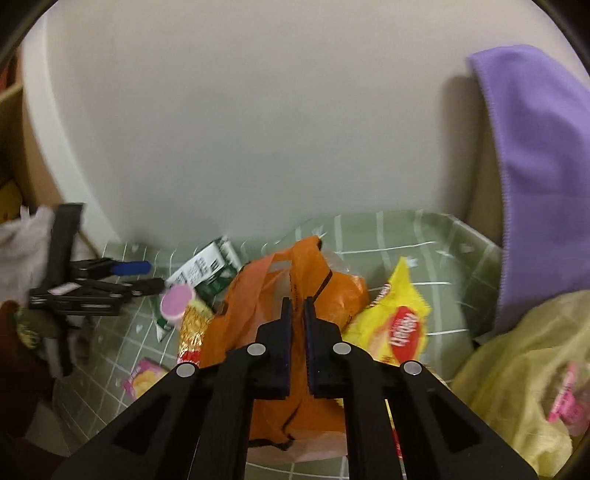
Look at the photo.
What's the spatial distance between the white wall at column 259, row 130 and the gold wrapper at column 193, row 325 (mm)? Just the number.
Answer:
212
Measure the orange plastic bag at column 332, row 295 to the surface at column 126, row 140, straight line. Measure in mm. Just the number.
Answer:
339
If I'm looking through this camera, how far away is the surface at column 157, row 98 (mm)? Just the number.
Answer:
196
Find the depth of the orange plastic bag at column 332, row 295. Measure in mm. Just the number.
Answer:
130
Work out how far the white wall at column 259, row 130 is from the camera's viewpoint. Measure in mm. Just the number.
Answer:
223
So how far away from us is the surface at column 126, row 140 in this picture (mm)? Just the number.
Answer:
237
